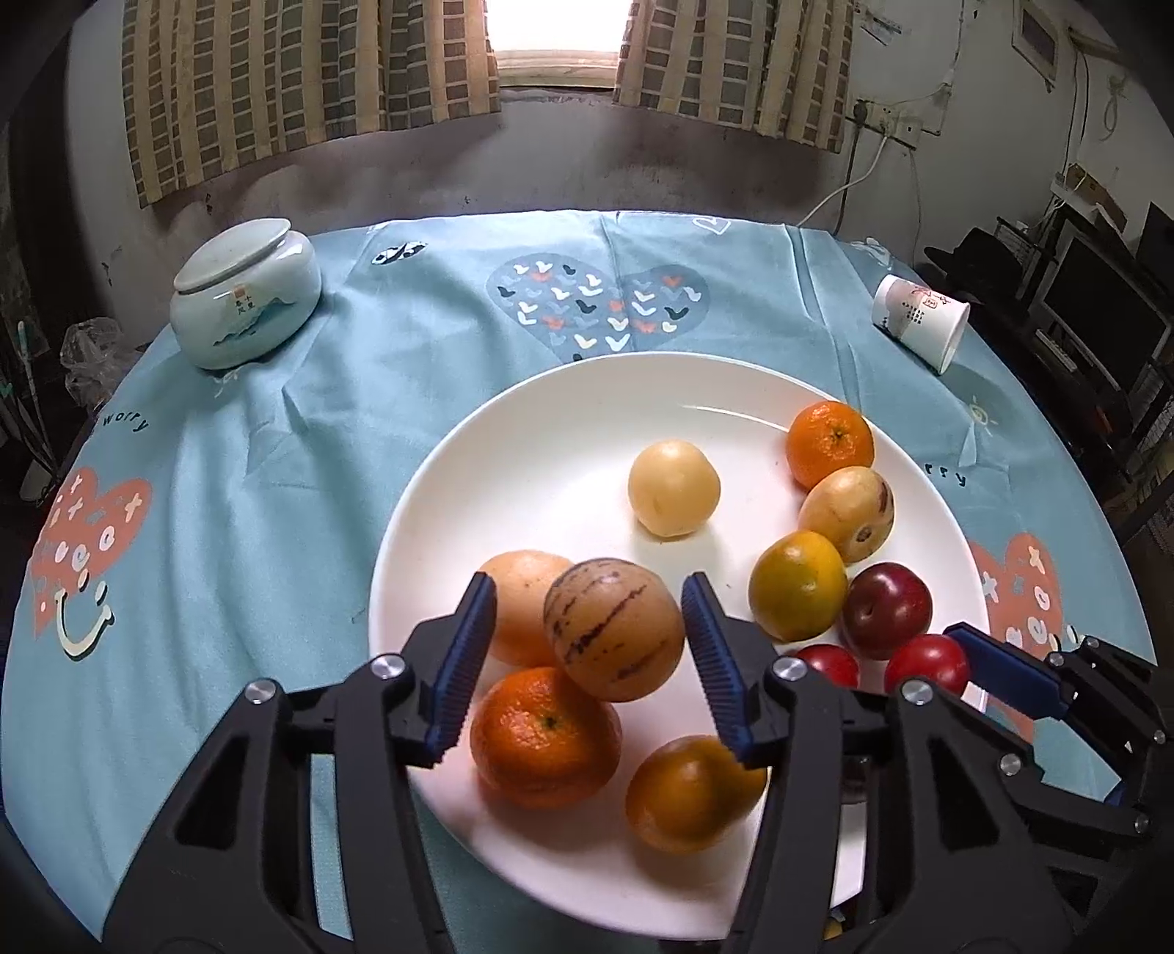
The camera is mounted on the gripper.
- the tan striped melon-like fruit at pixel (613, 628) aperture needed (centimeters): 3.4
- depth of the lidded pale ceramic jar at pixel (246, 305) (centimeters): 23.3
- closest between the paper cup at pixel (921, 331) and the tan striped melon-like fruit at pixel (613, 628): tan striped melon-like fruit
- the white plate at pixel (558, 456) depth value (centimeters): 21.0
